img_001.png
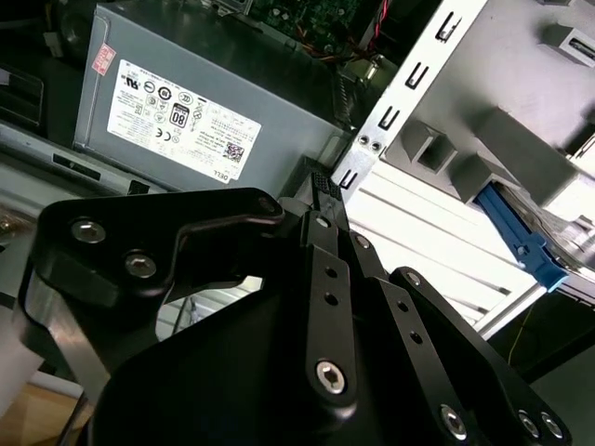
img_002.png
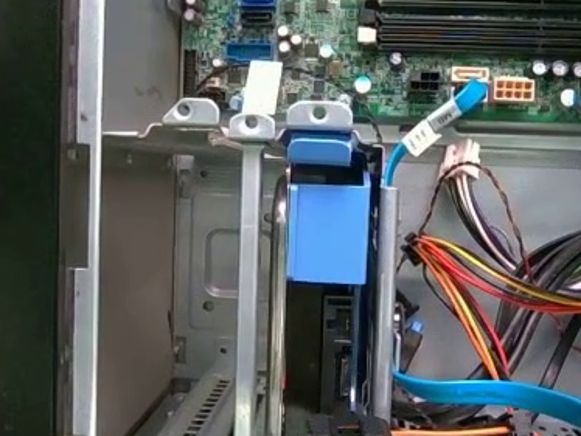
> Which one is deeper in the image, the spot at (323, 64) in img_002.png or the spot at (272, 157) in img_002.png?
The spot at (323, 64) in img_002.png
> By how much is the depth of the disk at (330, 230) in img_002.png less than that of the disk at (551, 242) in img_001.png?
97 millimeters
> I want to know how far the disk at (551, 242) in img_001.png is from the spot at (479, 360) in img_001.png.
222 millimeters
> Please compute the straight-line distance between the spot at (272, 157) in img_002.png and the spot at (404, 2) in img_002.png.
157 millimeters
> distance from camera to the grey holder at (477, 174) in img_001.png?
343 millimeters
